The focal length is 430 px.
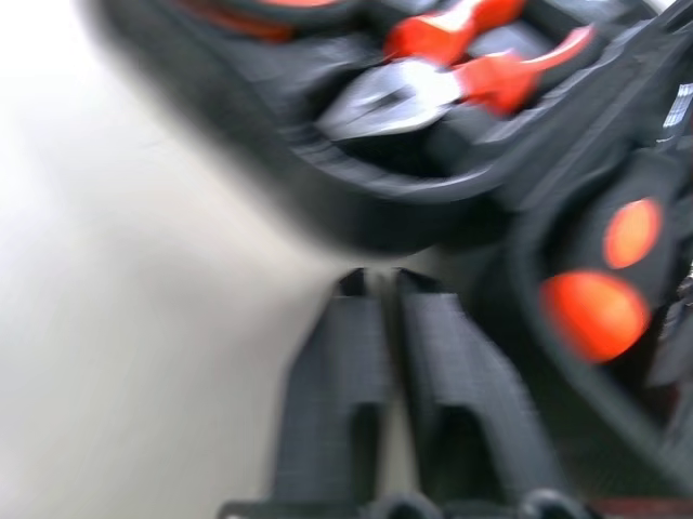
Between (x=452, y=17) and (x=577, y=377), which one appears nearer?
(x=577, y=377)

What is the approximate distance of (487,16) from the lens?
0.128 meters

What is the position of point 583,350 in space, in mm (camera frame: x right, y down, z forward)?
(48, 18, 86)

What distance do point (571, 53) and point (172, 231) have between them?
4.87 inches

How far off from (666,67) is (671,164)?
42 mm

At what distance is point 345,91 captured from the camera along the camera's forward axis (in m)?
0.096

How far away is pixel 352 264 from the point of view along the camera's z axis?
0.327 ft

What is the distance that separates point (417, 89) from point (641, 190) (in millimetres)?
61

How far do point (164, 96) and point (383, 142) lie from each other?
0.066 meters

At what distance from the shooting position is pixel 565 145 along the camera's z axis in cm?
10.0

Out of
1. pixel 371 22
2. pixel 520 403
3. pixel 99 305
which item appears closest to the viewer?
pixel 520 403

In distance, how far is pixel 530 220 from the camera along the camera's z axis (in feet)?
0.292

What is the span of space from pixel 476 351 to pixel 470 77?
72 mm

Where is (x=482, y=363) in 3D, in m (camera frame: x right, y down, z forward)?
(0.021, 0.016, 0.065)

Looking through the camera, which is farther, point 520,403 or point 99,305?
point 99,305

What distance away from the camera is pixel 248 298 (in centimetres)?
9.6

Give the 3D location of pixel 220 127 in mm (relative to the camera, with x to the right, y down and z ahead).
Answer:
(-30, -32, 101)

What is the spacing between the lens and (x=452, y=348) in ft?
0.217

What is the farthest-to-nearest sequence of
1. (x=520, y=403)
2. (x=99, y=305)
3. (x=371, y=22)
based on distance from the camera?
1. (x=371, y=22)
2. (x=99, y=305)
3. (x=520, y=403)

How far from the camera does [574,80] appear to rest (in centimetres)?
11.7

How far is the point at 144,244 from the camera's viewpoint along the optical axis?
0.095 metres
